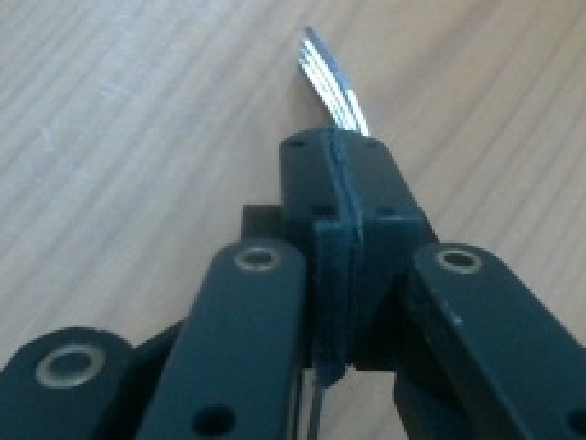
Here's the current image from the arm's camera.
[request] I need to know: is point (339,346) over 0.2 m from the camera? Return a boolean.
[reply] false
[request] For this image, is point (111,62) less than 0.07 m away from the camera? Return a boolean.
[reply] false
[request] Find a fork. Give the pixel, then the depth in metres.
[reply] (331,83), 0.130 m
